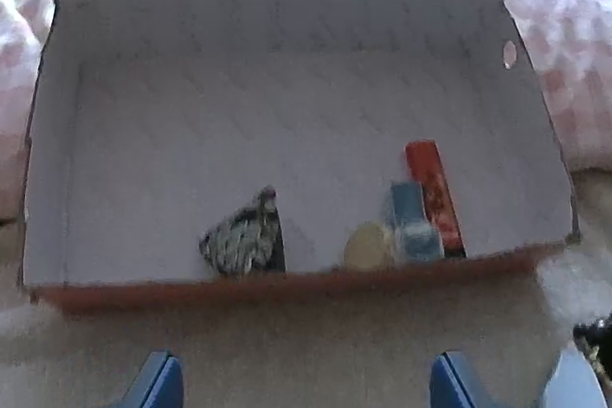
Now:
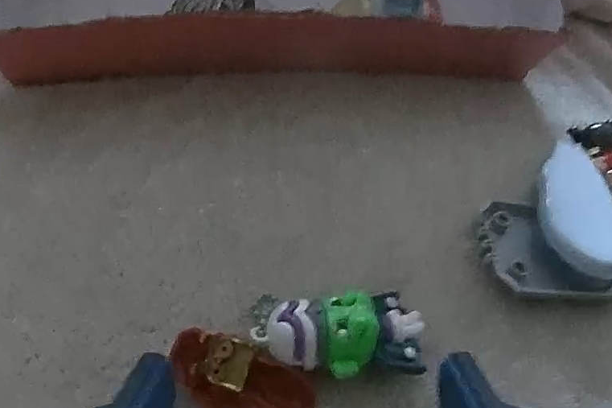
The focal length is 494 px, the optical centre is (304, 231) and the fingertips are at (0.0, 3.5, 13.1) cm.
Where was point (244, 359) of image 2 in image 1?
out of view
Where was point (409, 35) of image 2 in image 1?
[427, 272]
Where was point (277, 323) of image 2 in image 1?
out of view
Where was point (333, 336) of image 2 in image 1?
out of view
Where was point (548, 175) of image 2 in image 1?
[548, 401]
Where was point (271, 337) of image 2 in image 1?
out of view
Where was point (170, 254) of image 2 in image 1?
out of view
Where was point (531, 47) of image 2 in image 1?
[542, 252]
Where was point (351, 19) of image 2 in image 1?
[373, 272]
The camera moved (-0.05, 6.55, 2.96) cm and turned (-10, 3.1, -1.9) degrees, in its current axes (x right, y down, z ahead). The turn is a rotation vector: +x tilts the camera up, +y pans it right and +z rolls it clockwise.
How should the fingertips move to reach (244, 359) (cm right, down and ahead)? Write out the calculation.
Match in image 1: out of view, so can't triangulate
Depth by eye: about 12.4 cm
Right of the camera = (x - centre x) * depth / focal length = (244 - 304) * 12.4 / 494 = -1.5 cm
Down from the camera = (y - centre y) * depth / focal length = (359 - 231) * 12.4 / 494 = 3.2 cm
From the fingertips = (right, down, depth) - fingertips = (-1.5, 3.2, 12.4) - (0.0, 3.5, 13.1) = (-1.5, -0.3, -0.7) cm
Would closing now pinch that exact spot? yes
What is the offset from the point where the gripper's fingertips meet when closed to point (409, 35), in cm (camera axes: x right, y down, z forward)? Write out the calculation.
Match in image 1: (427, 272)
Lens distortion: too large to triangulate
Depth by eye: about 20.1 cm
Right of the camera: about 4.6 cm
Down from the camera: about -8.6 cm
From the fingertips = (right, down, depth) - fingertips = (4.6, -8.6, 20.1) - (0.0, 3.5, 13.1) = (4.6, -12.1, 7.0) cm
Would closing now pinch that exact spot? no
